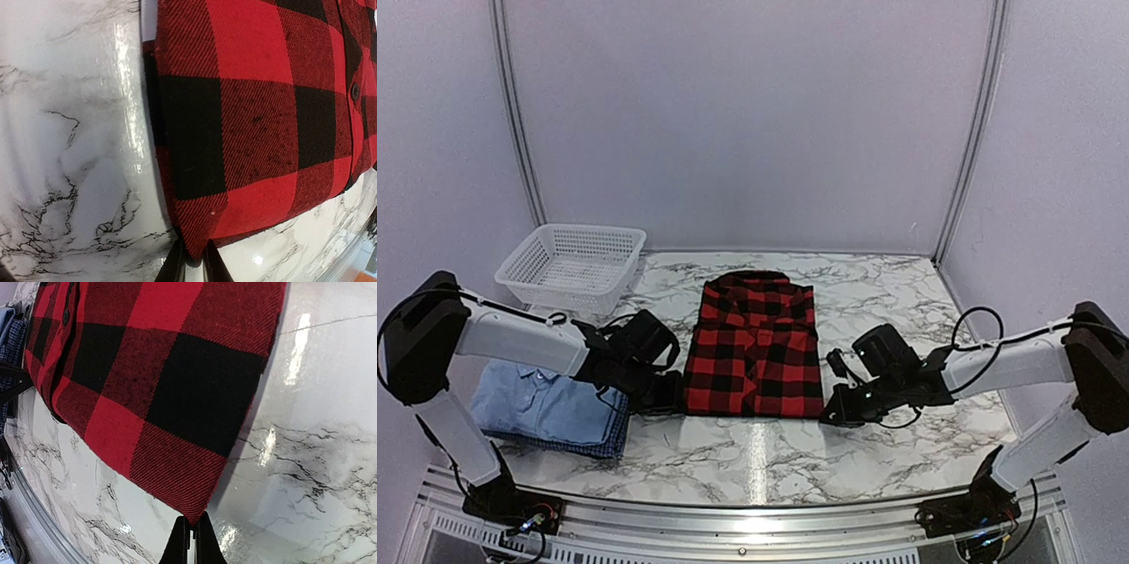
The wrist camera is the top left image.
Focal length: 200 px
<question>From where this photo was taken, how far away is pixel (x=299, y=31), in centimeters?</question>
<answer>Around 7.7 centimeters.</answer>
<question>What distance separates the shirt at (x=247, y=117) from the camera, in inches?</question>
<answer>Around 2.8 inches.</answer>
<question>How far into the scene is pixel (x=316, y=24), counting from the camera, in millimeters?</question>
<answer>Around 81 millimeters.</answer>
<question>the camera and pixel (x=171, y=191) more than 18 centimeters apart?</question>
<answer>No.</answer>
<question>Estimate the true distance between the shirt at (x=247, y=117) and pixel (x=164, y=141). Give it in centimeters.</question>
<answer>Around 3.4 centimeters.</answer>
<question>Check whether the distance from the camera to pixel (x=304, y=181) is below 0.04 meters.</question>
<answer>No.</answer>
